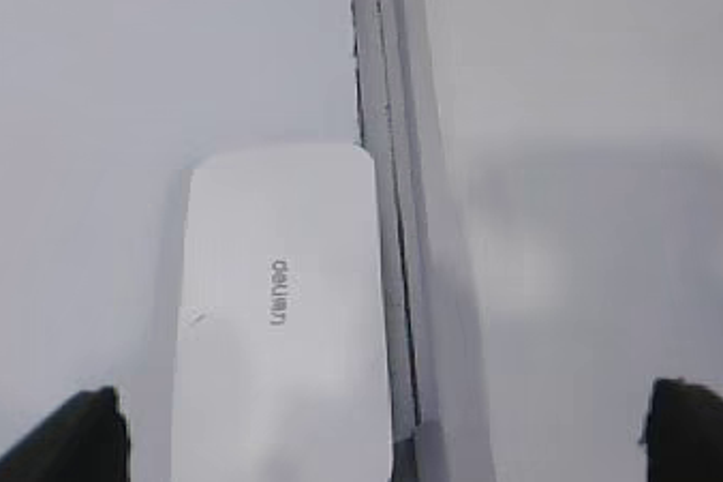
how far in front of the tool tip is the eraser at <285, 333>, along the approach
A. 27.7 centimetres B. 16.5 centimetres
B. 16.5 centimetres
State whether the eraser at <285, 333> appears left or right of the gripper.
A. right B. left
B. left
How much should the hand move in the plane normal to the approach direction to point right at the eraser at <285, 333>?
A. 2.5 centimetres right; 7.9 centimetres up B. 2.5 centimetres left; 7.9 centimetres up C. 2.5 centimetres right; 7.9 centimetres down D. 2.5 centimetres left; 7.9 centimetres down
D. 2.5 centimetres left; 7.9 centimetres down
